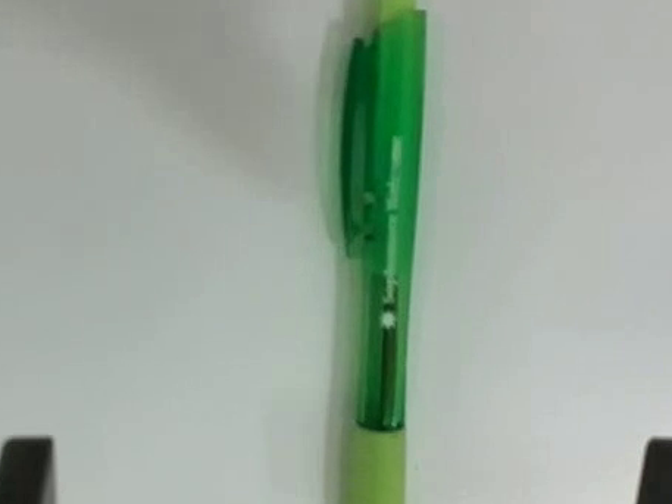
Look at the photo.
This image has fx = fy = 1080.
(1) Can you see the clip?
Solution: Yes
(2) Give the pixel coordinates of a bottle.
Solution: There isn't a bottle in this view.
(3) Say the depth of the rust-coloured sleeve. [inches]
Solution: I'd need a view that shows the rust-coloured sleeve, and this one doesn't.
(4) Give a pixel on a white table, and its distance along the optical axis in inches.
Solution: [102, 190], 8.1 inches
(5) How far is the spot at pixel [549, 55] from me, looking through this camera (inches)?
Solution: About 8.6 inches from the camera.
